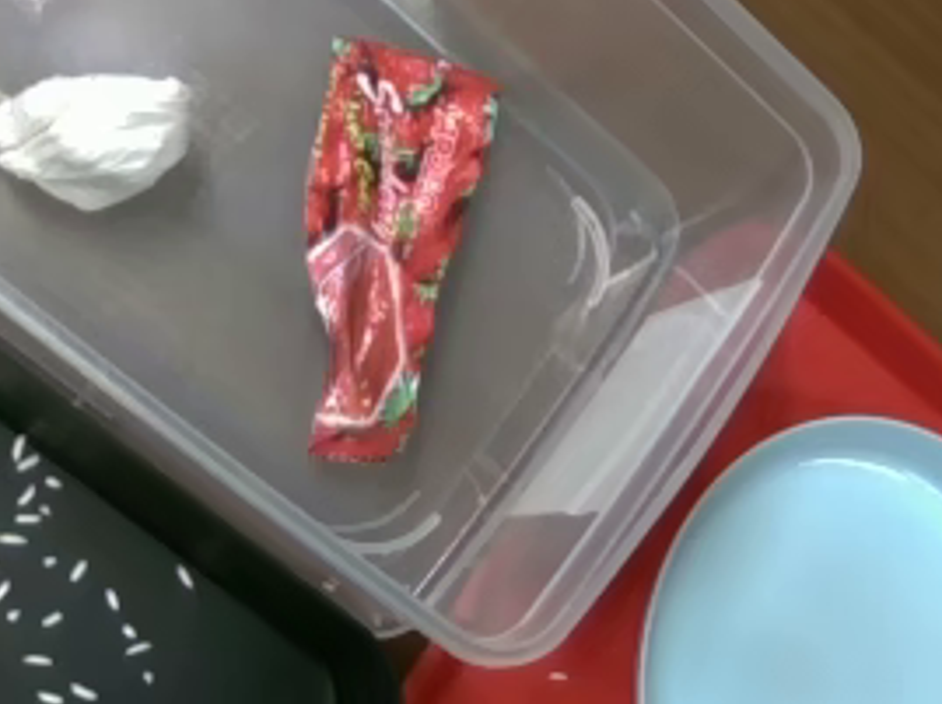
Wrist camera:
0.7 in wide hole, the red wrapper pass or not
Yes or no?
No
